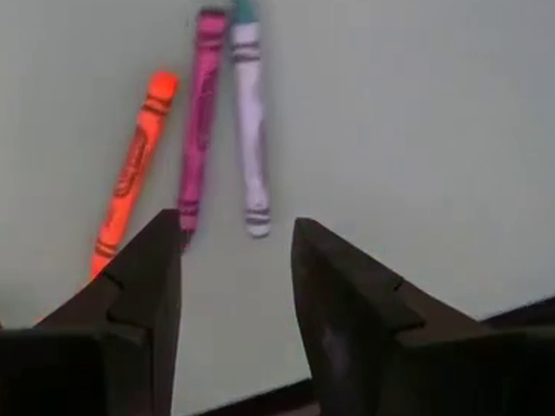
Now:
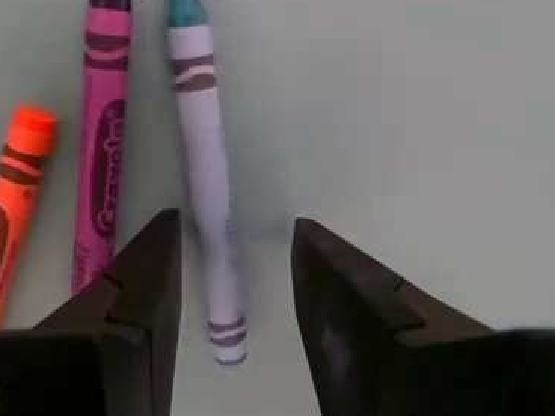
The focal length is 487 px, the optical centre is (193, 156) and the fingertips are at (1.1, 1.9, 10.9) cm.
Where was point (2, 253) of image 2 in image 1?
[142, 156]
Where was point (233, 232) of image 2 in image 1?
[262, 150]
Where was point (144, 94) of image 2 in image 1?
[225, 64]
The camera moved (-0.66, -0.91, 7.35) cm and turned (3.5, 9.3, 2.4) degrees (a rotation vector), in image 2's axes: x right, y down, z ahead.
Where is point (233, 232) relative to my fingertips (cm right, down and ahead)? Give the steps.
In image 1: (262, 150)
Lens distortion: small
With the camera's turn undone = (262, 150) rotated by (-3.5, -9.3, -2.4) degrees = (183, 179)
Parallax in y = 179 − 232 = -53 px
Pixels from centre = 179 − 156 = 23 px
Depth = (focal length × move down − pixels from centre × move ahead) ÷ parallax = (487 × (-0.91) − 23 × 7.35) ÷ (-53) = (-443.17 − 169.05) ÷ (-53) = -612.22 ÷ (-53) = 11.6 cm
Right of the camera = (x − centre x) × depth ÷ focal length = (233 − 193) × 11.6 ÷ 487 = 1.0 cm
Down from the camera = (y − centre y) × depth ÷ focal length = (232 − 156) × 11.6 ÷ 487 = 1.8 cm
Offset = (right, down, depth) − fingertips = (1.0, 1.8, 11.6) − (1.1, 1.9, 10.9) = (-0.1, -0.1, 0.7) cm
Between the fingers? maybe
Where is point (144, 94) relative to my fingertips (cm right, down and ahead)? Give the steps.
In image 1: (225, 64)
Lens distortion: small
With the camera's turn undone = (225, 64) rotated by (-3.5, -9.3, -2.4) degrees = (143, 95)
Parallax in x = 143 − 144 = -1 px, too small to triangulate
Depth ≈ 10.0 cm
Right of the camera = (x − centre x) × depth ÷ focal length = (144 − 193) × 10.0 ÷ 487 = -1.0 cm
Down from the camera = (y − centre y) × depth ÷ focal length = (94 − 156) × 10.0 ÷ 487 = -1.3 cm
Offset = (right, down, depth) − fingertips = (-1.0, -1.3, 10.0) − (1.1, 1.9, 10.9) = (-2.1, -3.2, -0.9) cm
Between the fingers? no
